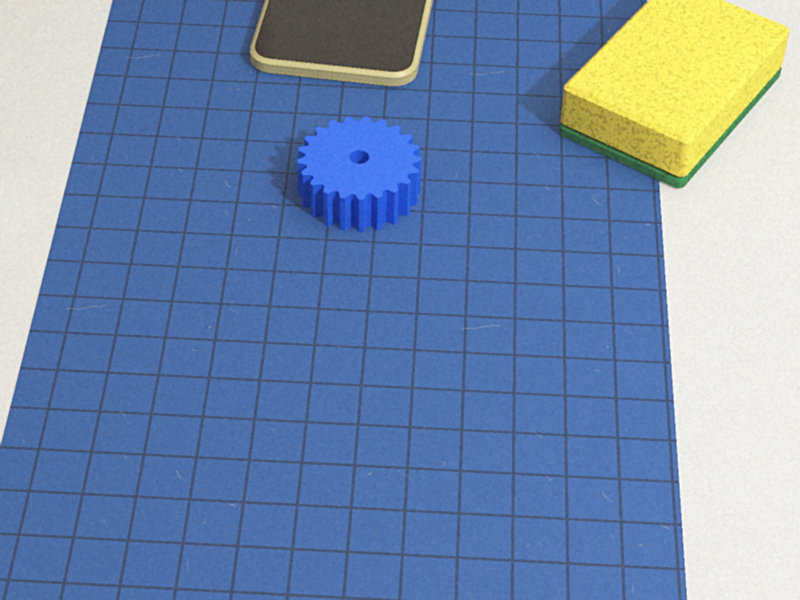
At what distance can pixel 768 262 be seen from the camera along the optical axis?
0.780m

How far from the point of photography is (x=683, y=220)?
796 millimetres

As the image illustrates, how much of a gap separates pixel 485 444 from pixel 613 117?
0.173m

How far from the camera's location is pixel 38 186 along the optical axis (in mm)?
803

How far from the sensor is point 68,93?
0.845 meters

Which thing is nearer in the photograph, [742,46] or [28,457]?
[28,457]

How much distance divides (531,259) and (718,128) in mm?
108

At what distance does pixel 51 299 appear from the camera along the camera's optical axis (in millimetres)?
757

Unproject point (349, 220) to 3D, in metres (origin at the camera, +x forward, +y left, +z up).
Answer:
(0.786, 0.021, 0.033)

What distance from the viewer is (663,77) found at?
815mm

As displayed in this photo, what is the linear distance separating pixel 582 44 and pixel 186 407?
280mm

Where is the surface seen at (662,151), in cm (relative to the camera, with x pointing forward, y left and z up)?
(79.9, -11.2, 6.3)

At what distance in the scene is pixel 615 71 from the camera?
817mm

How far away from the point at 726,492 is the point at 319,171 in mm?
218

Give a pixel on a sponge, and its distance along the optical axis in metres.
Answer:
(673,85), 0.812 metres

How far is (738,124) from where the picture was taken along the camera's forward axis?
83.7cm

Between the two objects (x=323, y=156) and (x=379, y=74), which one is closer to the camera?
(x=323, y=156)
